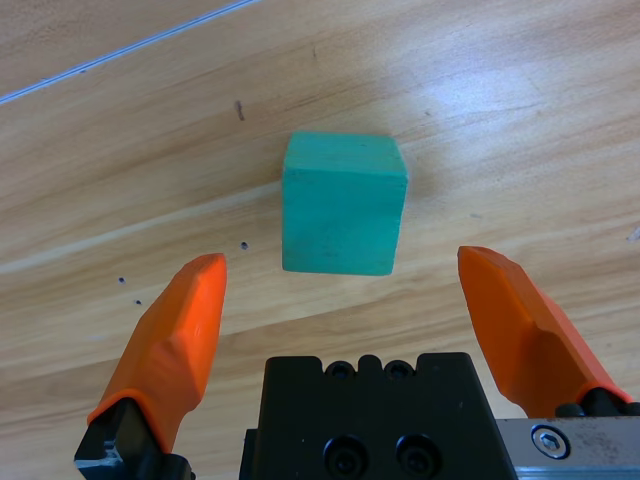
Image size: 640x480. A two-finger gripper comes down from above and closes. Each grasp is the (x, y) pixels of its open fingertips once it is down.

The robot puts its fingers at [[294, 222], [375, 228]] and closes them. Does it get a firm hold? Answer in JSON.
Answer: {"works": false, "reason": "too_narrow"}

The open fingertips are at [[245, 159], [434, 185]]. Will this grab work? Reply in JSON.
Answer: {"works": true}

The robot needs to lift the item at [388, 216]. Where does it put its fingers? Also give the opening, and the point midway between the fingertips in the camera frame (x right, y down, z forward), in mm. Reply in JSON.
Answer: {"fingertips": [[261, 185], [417, 194]], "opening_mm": 63, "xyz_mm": [8, -21, 159]}

